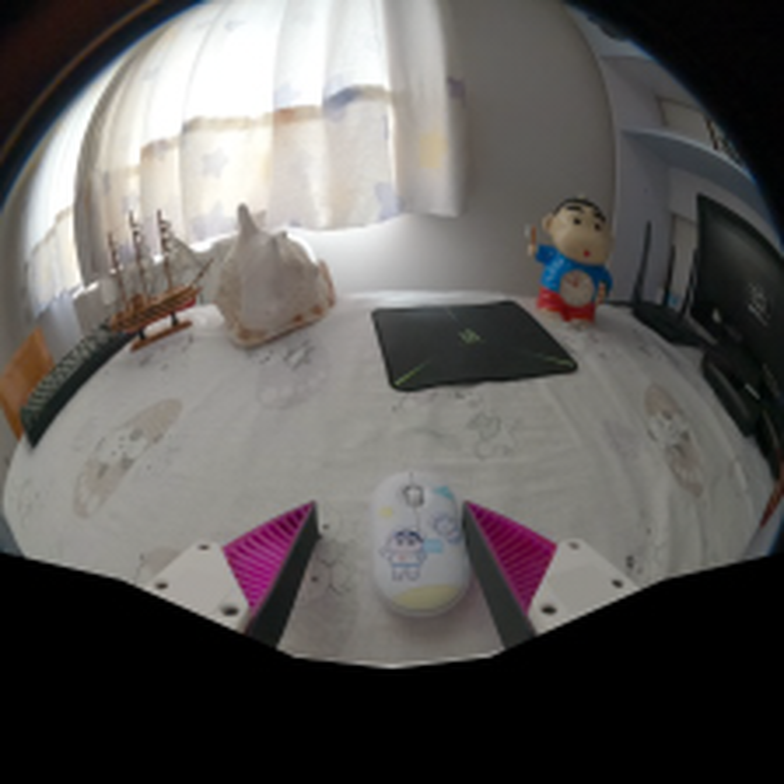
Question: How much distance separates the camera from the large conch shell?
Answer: about 35.9 cm

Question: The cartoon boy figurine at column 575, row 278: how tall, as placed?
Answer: about 20.2 cm

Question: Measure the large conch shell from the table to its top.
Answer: about 13.9 cm

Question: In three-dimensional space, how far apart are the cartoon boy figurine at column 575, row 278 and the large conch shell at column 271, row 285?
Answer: about 46.4 cm

